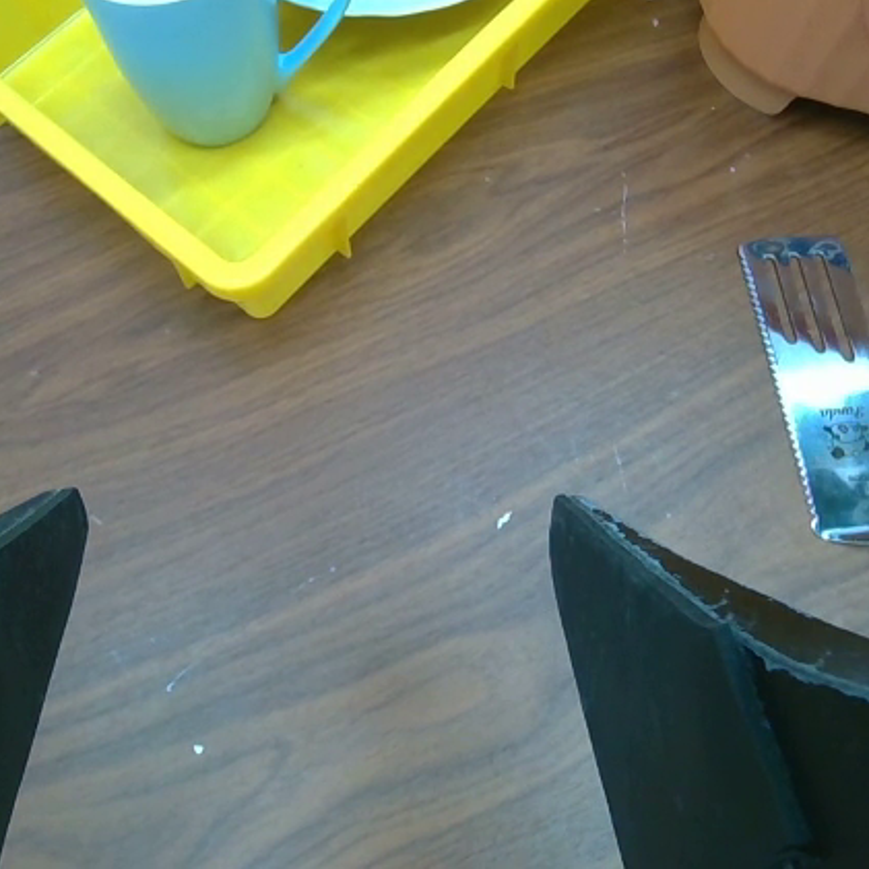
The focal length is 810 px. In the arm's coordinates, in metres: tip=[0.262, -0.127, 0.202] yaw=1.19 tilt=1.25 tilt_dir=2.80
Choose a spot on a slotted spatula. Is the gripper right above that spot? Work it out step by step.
Slotted spatula: pixel (843, 420)
Where the gripper would land: (375, 628)
Error right in the image ≈ 0.199 m
Error up in the image ≈ 0.082 m
Image right, in the arm's axes = (cos(yaw), sin(yaw)) = (cos(1.19), sin(1.19)) = (0.372, 0.928)
Image up, in the arm's axes = (-sin(yaw), cos(yaw)) = (-0.928, 0.372)
Move = error right × image right + error up × image up = 0.199 × (0.372, 0.928) + 0.082 × (-0.928, 0.372) = (-0.002, 0.215) m
Goal = tip + move = (0.262, -0.127) + (-0.002, 0.215) = (0.260, 0.088) m
Length of the move = √((-0.002)² + 0.215²) = 0.215 m
Lined up (within 0.02 m)? 0.215 ≥ 0.02, so no
